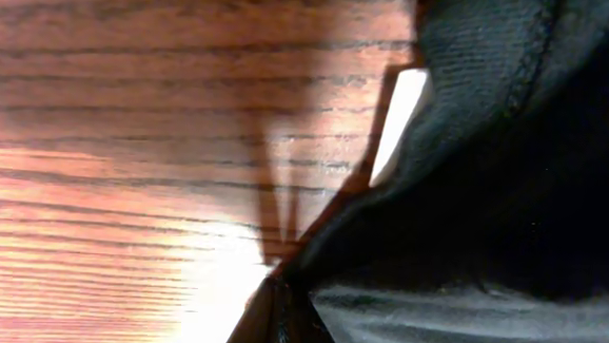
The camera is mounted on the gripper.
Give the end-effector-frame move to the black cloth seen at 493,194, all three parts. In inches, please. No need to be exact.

2in right / 1in up / 0in back

